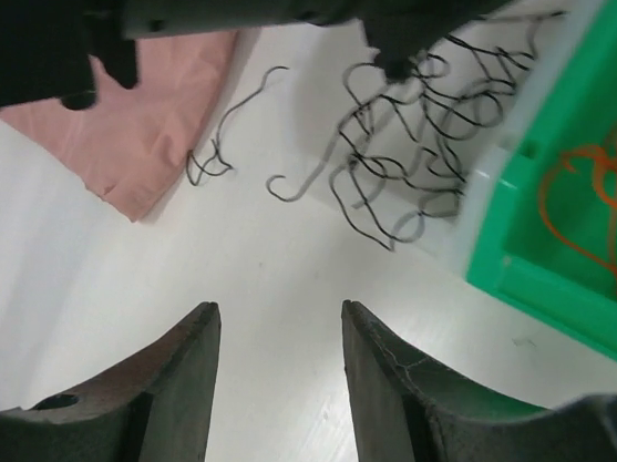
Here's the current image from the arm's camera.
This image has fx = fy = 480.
1. The pink cloth at (121,142) sits toward which compass direction, east or west, if this photo was taken with the camera level and looking south?
east
2. For a narrow frame that holds only half the photo, left or right, which half should go in so the part of the pink cloth at (121,142) is excluded?
right
